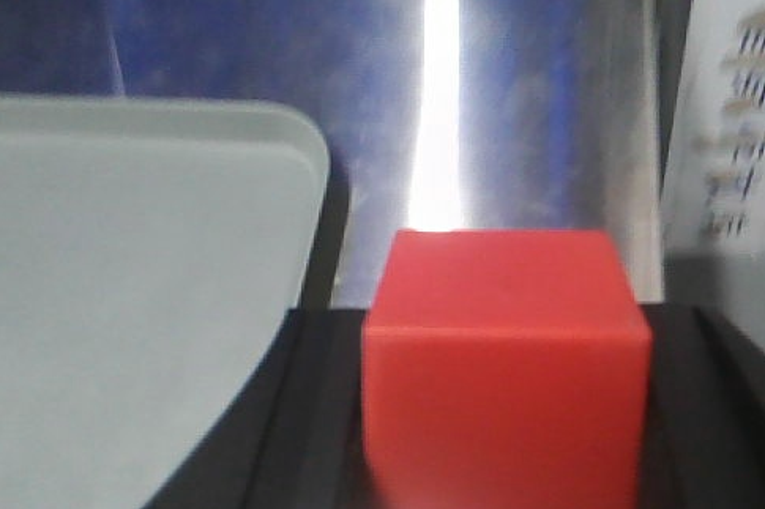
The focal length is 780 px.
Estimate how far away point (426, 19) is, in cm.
34.5
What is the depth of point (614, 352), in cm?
8.0
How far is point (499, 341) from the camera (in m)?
0.080
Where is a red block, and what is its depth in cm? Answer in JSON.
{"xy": [507, 363], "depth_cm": 8.0}
